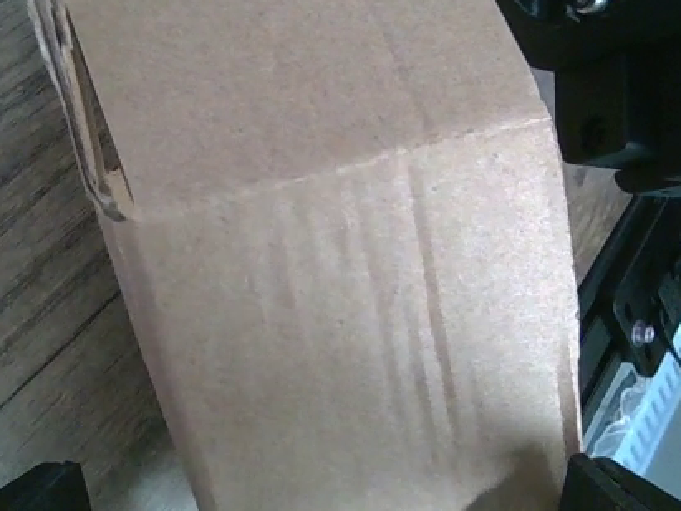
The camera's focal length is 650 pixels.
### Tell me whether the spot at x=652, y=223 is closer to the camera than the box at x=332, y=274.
No

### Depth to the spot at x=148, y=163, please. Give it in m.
0.067 m

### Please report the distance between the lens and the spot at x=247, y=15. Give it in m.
0.076 m

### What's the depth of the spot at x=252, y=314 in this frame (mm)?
72 mm

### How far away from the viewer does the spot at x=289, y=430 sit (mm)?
77 mm

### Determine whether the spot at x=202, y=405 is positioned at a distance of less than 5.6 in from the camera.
Yes

